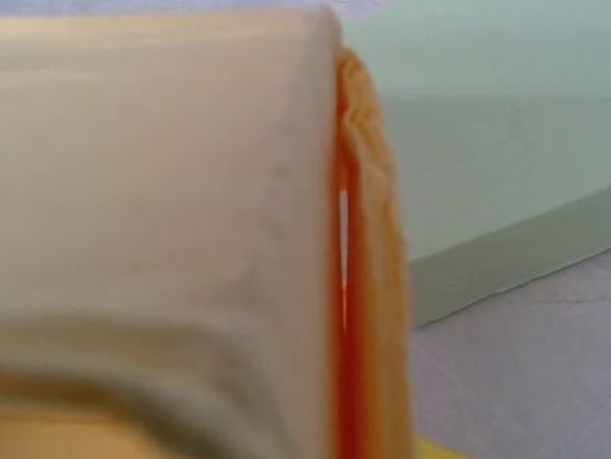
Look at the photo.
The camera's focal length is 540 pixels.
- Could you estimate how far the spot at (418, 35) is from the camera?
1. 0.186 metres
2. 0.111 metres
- 1
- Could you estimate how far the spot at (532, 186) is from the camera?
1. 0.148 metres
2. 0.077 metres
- 1
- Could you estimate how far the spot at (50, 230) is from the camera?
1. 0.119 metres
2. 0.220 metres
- 1
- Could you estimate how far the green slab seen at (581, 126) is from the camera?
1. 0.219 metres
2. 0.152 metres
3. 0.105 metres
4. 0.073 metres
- 2
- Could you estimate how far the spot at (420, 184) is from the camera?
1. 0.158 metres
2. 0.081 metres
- 1
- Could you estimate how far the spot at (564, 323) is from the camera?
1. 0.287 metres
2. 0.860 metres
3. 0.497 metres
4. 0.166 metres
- 4
